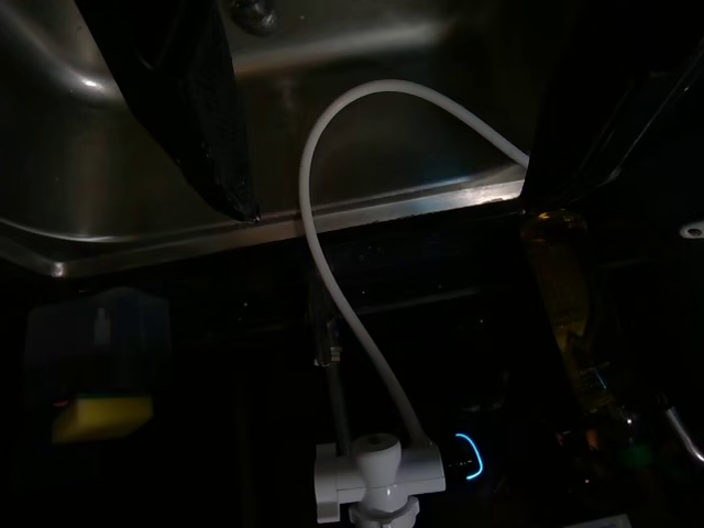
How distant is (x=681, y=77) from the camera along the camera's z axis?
63 millimetres

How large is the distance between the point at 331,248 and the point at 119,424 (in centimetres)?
29.1

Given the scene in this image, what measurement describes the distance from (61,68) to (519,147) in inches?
18.00

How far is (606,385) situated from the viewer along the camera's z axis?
42.9 centimetres

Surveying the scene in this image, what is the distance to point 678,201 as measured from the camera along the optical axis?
1.156ft

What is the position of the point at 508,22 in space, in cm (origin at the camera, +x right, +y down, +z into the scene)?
(15.5, -24.9, 42.0)

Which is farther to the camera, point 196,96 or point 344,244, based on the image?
point 344,244

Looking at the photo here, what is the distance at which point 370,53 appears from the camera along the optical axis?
465 mm

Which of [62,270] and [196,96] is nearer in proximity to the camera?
[196,96]

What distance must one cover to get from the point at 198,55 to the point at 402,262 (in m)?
0.453

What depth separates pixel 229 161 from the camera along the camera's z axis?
8.8cm

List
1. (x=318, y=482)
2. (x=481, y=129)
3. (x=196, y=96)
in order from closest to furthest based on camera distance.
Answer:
1. (x=196, y=96)
2. (x=318, y=482)
3. (x=481, y=129)

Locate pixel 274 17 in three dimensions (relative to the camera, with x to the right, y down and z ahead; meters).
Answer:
(-0.078, -0.264, 0.436)

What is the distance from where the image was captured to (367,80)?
465 millimetres

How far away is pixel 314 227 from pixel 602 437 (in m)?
0.353

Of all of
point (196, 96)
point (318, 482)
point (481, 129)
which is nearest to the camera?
point (196, 96)

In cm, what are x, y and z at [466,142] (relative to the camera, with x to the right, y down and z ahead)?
(12.0, -13.7, 44.5)

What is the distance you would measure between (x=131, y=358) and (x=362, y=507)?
30.5 cm

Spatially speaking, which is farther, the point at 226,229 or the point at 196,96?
the point at 226,229

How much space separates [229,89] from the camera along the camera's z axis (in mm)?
81

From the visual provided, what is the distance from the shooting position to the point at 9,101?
37.5cm

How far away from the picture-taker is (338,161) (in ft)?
1.508

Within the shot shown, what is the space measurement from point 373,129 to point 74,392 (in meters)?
0.414
